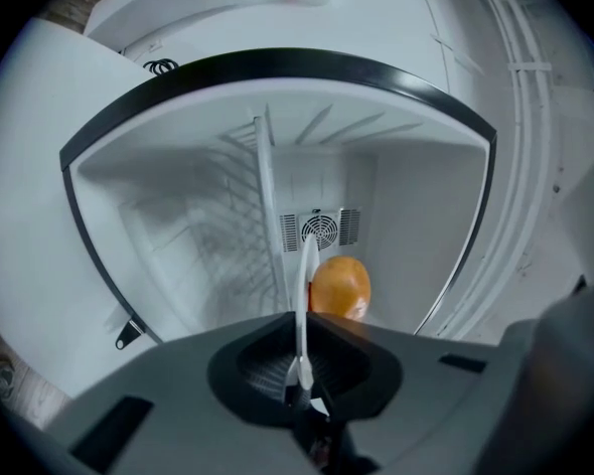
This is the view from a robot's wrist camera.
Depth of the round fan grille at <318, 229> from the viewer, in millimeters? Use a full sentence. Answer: Relative to the camera, the round fan grille at <318, 229> sits at a depth of 329 mm.
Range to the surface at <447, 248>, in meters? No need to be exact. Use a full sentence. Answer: The depth of the surface at <447, 248> is 0.16 m.
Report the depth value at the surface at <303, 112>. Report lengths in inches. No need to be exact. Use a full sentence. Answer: From the viewpoint of this photo, the surface at <303, 112> is 4 in away.
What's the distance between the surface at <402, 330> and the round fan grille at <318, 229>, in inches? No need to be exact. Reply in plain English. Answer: Straight-line distance, the surface at <402, 330> to the round fan grille at <318, 229>: 11 in.
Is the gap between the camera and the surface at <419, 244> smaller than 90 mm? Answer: no
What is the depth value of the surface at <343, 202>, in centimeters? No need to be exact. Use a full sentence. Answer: The camera sees the surface at <343, 202> at a depth of 31 cm.
